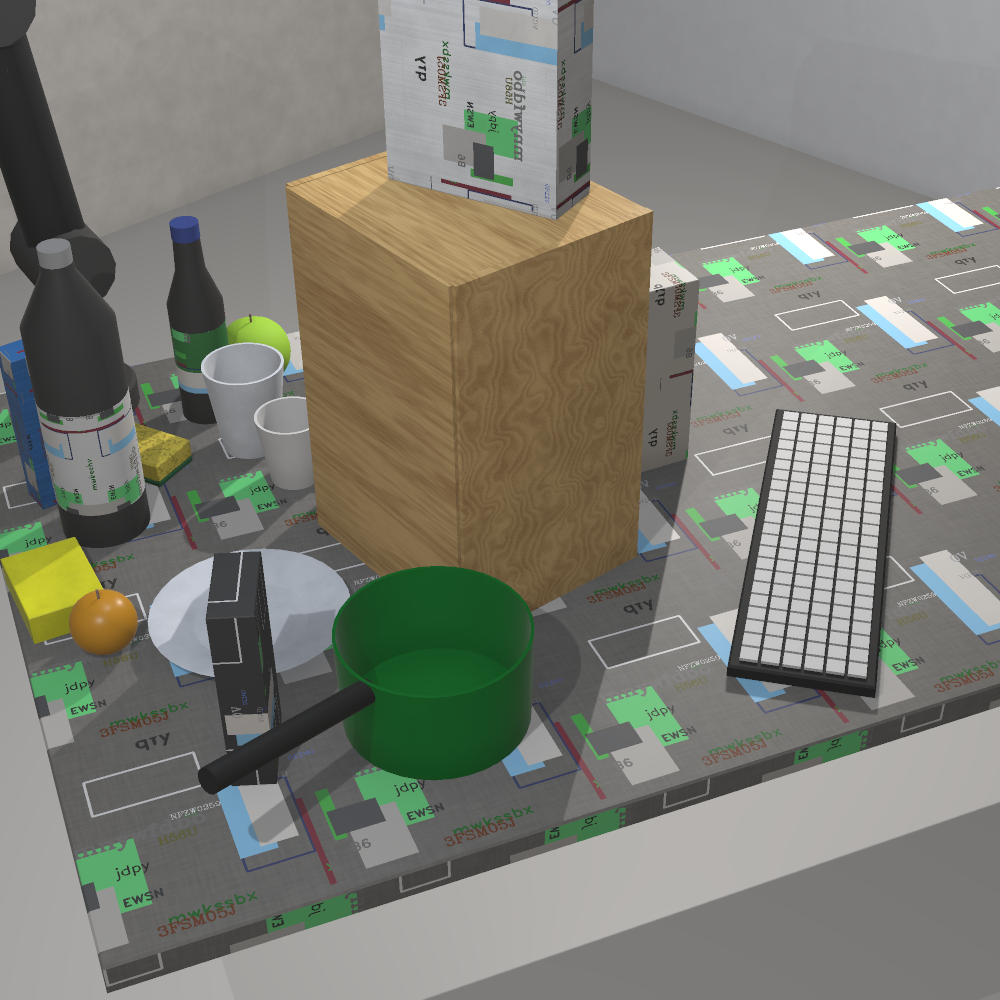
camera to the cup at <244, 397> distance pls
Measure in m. 1.67
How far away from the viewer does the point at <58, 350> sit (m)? 1.47
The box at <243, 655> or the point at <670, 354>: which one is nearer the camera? box at <243, 655>
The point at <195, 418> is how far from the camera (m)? 1.78
